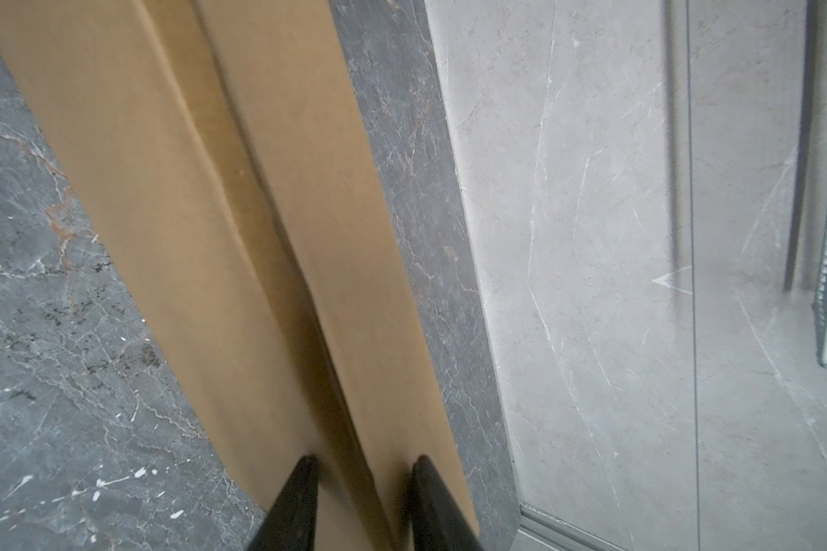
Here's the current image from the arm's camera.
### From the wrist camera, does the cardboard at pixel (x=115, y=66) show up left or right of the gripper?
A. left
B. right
A

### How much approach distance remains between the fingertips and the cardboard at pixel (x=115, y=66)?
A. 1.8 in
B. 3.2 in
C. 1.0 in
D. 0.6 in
C

